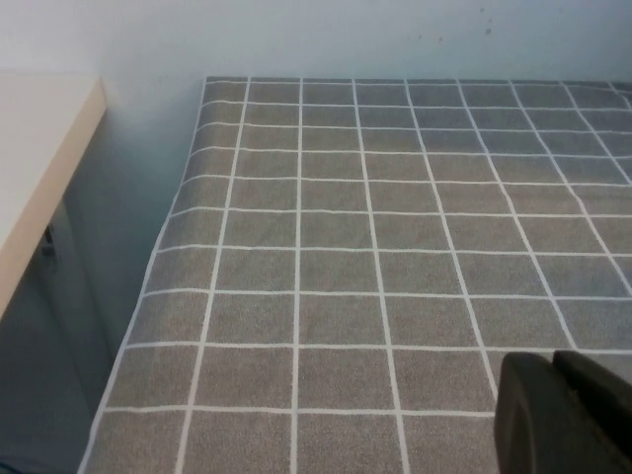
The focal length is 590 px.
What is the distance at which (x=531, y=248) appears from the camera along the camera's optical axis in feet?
1.317

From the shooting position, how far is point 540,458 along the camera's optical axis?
7.6 cm

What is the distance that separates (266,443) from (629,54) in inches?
21.15

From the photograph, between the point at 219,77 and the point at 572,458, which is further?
the point at 219,77

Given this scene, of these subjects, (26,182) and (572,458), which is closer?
(572,458)

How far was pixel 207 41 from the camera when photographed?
57.4cm

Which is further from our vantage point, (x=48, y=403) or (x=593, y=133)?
(x=48, y=403)

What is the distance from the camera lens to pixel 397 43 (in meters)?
0.581

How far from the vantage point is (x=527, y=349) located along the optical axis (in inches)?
13.08

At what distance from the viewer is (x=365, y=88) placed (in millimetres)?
588

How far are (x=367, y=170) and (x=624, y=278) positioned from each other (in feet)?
0.644

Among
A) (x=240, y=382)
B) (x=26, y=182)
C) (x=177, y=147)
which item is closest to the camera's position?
(x=240, y=382)

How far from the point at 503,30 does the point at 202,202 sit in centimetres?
34.6

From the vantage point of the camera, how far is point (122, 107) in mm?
617

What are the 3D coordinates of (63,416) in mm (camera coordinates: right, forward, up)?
(-348, 843, -240)

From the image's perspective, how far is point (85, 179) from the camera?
0.672 meters

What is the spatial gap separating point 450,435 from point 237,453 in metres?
0.102

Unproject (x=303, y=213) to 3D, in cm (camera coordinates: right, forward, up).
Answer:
(-0.6, 42.4, 2.2)

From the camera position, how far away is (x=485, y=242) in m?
0.405

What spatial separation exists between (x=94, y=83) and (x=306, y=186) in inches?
10.61

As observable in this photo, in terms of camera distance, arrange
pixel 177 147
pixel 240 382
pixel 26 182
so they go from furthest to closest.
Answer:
pixel 177 147 > pixel 26 182 > pixel 240 382

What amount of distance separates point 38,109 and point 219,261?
10.81 inches

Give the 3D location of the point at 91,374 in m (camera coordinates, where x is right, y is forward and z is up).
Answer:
(-0.292, 0.794, -0.172)
